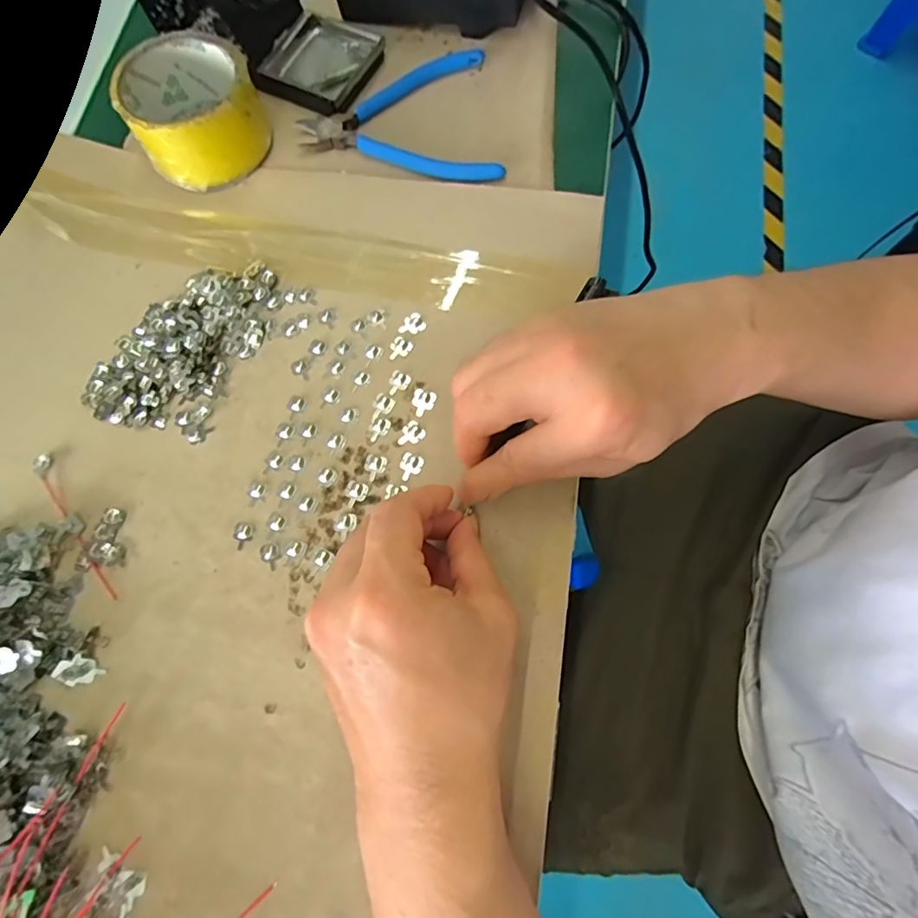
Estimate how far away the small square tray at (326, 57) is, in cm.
37.3
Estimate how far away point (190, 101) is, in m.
0.322
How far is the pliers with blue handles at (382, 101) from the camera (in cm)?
36.1
